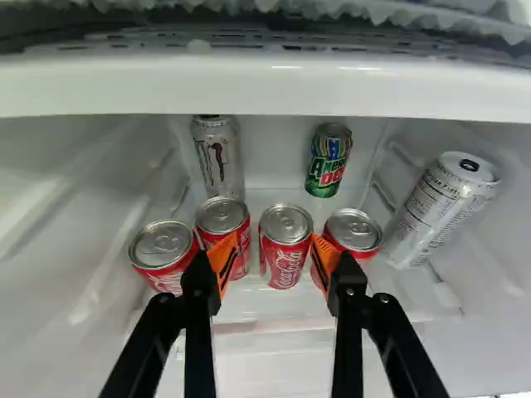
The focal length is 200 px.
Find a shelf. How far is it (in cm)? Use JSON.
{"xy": [270, 312], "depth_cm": 23.9}
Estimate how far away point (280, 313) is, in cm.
23.9
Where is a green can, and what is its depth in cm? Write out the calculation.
Location: (329, 162)
Edge pixels: (321, 197), (335, 124)
Apparent size = √((335 - 321)² + (197 - 124)²) = 74 px
True size ≈ 12.5 cm
Depth = focal length · true size / apparent size = 200 · 12.5 / 74 = 33.8 cm
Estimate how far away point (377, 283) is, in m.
0.272
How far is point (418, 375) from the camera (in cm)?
8.0
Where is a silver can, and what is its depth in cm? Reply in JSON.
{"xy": [217, 158], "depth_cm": 27.3}
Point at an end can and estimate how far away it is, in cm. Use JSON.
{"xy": [163, 259], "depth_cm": 17.0}
